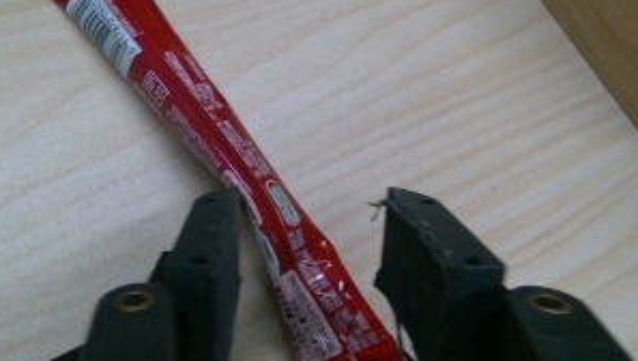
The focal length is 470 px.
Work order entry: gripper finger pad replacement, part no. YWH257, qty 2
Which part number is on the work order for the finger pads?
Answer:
The part number is YWH257.
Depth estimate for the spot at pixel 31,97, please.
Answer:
The spot at pixel 31,97 has a depth from the camera of 13 cm.
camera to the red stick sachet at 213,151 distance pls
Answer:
From the viewpoint of this photo, the red stick sachet at 213,151 is 12 cm away.
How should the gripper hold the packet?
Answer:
Lightly, so the wrapper doesn't tear.
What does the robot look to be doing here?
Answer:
It seems to be lining up to pick something up off the surface.
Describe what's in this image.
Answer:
A long, thin red packet with printed text and a barcode lies on a pale wood-grain surface, with two black gripper fingers in the foreground.
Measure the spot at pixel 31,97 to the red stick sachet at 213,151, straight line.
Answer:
Measured point to point, the spot at pixel 31,97 and the red stick sachet at 213,151 are 6 cm apart.
